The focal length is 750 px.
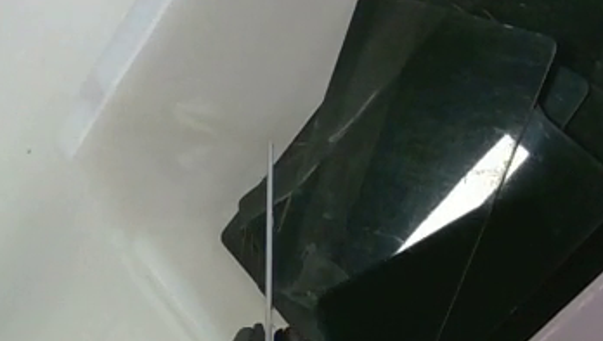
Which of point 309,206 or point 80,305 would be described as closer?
point 309,206

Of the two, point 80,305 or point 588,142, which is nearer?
point 588,142

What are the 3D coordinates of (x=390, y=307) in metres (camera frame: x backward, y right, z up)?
(-0.194, 0.023, -0.036)

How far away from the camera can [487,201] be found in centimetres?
18.4

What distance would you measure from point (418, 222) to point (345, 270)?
0.024 meters

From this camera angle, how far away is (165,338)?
26.0 centimetres

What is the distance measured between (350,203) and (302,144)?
0.024m

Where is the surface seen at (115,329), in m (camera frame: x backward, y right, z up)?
(-0.272, -0.069, -0.059)

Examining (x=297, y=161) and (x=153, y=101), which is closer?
(x=153, y=101)

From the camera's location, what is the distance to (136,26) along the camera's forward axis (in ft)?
0.558

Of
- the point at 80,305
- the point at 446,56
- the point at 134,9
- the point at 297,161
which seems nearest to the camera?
the point at 134,9

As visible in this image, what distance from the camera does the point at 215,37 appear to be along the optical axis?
0.179 metres

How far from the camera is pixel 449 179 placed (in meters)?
0.188

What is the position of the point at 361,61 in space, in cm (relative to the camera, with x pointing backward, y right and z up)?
(-20.3, 1.6, 2.8)

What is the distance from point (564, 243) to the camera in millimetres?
175

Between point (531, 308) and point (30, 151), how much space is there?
0.211 m

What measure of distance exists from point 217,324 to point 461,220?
0.070 m

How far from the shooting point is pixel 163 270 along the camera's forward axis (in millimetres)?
208

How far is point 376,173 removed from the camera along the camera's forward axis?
19.9 centimetres

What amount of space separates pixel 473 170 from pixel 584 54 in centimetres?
3.6

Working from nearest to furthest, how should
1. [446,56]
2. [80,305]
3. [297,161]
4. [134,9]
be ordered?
[134,9] < [446,56] < [297,161] < [80,305]

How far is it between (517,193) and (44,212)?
193 mm

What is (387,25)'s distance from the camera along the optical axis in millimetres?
200
